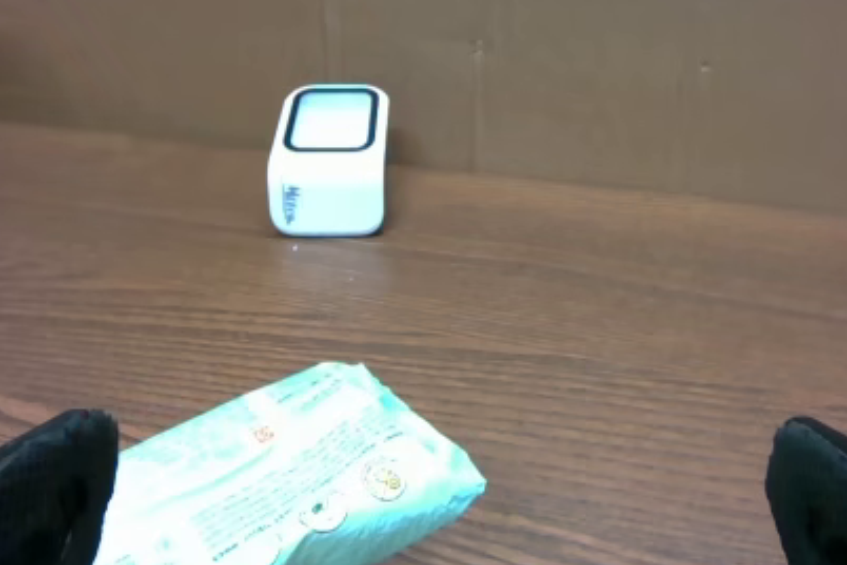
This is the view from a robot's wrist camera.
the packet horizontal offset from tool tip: Left: 3.9 centimetres.
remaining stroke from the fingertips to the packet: 6.6 centimetres.
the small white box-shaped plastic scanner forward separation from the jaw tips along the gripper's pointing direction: 41.5 centimetres.
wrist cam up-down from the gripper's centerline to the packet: Down: 7.8 centimetres.
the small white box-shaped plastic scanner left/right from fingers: Left: 9.2 centimetres.
